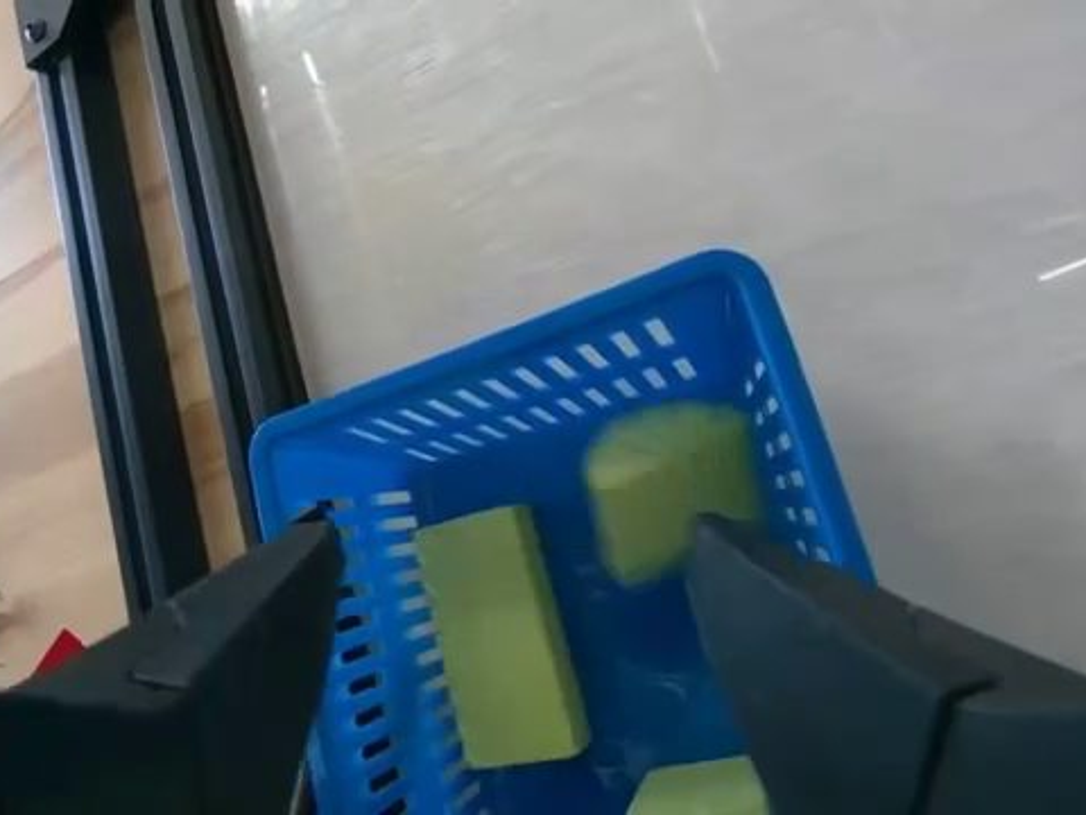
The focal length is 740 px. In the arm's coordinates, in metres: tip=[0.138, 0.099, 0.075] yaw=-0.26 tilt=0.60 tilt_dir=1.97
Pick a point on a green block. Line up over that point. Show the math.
Green block: pixel (670, 481)
Spot straight below the gripper: (594, 528)
Error right in the image: about 0.016 m
Error up in the image: about 0.010 m
Image right, in the arm's axes = (cos(yaw), sin(yaw)) = (cos(-0.26), sin(-0.26)) = (0.966, -0.257)
Image up, in the arm's axes = (-sin(yaw), cos(yaw)) = (0.257, 0.966)
Move = error right * image right + error up * image up = 0.016 * (0.966, -0.257) + 0.010 * (0.257, 0.966) = (0.018, 0.006) m
New position = tip + move = (0.138, 0.099) + (0.018, 0.006) = (0.156, 0.105) m
Distance to move = sqrt(0.018^2 + 0.006^2) = 0.019 m
Lined up before the move (within 0.02 m)? 0.019 < 0.02, so yes
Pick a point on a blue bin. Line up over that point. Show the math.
Blue bin: pixel (397, 442)
Spot straight below the gripper: (594, 528)
Error right in the image: about -0.047 m
Error up in the image: about 0.021 m
Image right, in the arm's axes = (cos(yaw), sin(yaw)) = (cos(-0.26), sin(-0.26)) = (0.966, -0.257)
Image up, in the arm's axes = (-sin(yaw), cos(yaw)) = (0.257, 0.966)
Move = error right * image right + error up * image up = -0.047 * (0.966, -0.257) + 0.021 * (0.257, 0.966) = (-0.040, 0.032) m
New position = tip + move = (0.138, 0.099) + (-0.040, 0.032) = (0.098, 0.131) m
Distance to move = sqrt((-0.040)^2 + 0.032^2) = 0.051 m
Lined up before the move (within 0.02 m)? 0.051 >= 0.02, so no
